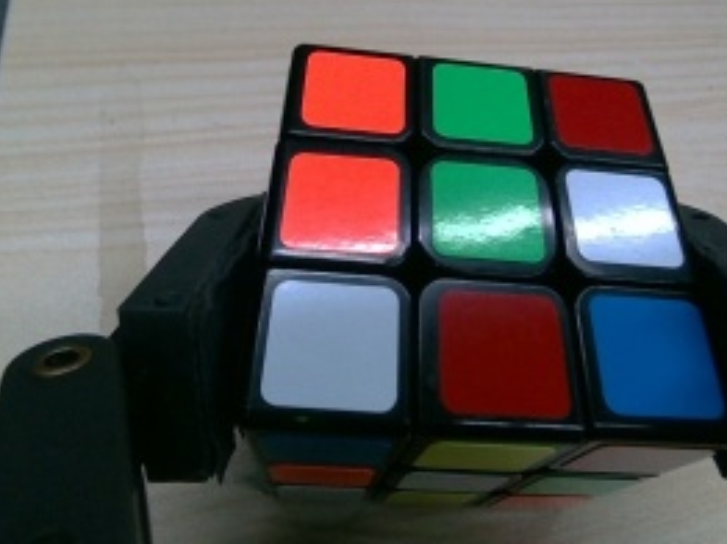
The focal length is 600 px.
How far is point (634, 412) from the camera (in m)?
0.068
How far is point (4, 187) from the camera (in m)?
0.137
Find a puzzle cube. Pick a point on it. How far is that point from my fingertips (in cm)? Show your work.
Where the fingertips would meet: at (453, 251), depth: about 11.4 cm
Puzzle cube: at (478, 253), depth: about 7.7 cm
Forward = object depth - fingertip depth = 7.7 - 11.4 = -3.7 cm
Right of the fingertips: about 0.0 cm
Down from the fingertips: about -0.2 cm
Distance = sqrt(forward^2 + right^2 + down^2) = sqrt((-3.7)^2 + 0.0^2 + (-0.2)^2) = 3.7 cm
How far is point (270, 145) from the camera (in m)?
0.152
